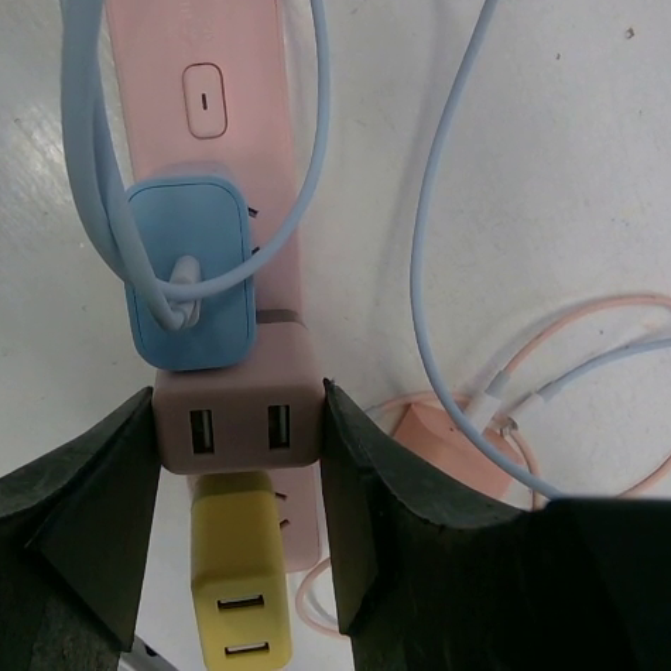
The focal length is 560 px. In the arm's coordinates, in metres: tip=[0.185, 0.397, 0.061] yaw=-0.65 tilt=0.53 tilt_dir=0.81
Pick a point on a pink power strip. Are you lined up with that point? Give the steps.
Pink power strip: at (199, 60)
Spot straight below the gripper: (240, 397)
Gap right in the picture ≈ -0.008 m
Gap up in the picture ≈ 0.085 m
Picture right, in the arm's axes = (cos(yaw), sin(yaw)) = (cos(-0.65), sin(-0.65)) = (0.796, -0.605)
Picture up, in the arm's axes = (-sin(yaw), cos(yaw)) = (0.605, 0.796)
Move = gap right * picture right + gap up * picture up = -0.008 * (0.796, -0.605) + 0.085 * (0.605, 0.796) = (0.045, 0.073) m
Goal = tip + move = (0.185, 0.397) + (0.045, 0.073) = (0.230, 0.470) m
Length of the move = sqrt(0.045^2 + 0.073^2) = 0.086 m
Lined up (within 0.02 m)? 0.086 >= 0.02, so no
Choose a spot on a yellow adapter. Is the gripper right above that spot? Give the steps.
Yellow adapter: at (240, 599)
Spot straight below the gripper: (240, 397)
Gap right in the picture ≈ -0.001 m
Gap up in the picture ≈ -0.051 m
Picture right, in the arm's axes = (cos(yaw), sin(yaw)) = (cos(-0.65), sin(-0.65)) = (0.796, -0.605)
Picture up, in the arm's axes = (-sin(yaw), cos(yaw)) = (0.605, 0.796)
Move = gap right * picture right + gap up * picture up = -0.001 * (0.796, -0.605) + (-0.051) * (0.605, 0.796) = (-0.032, -0.040) m
Goal = tip + move = (0.185, 0.397) + (-0.032, -0.040) = (0.153, 0.357) m
Length of the move = sqrt((-0.032)^2 + (-0.040)^2) = 0.051 m
Lined up (within 0.02 m)? 0.051 >= 0.02, so no
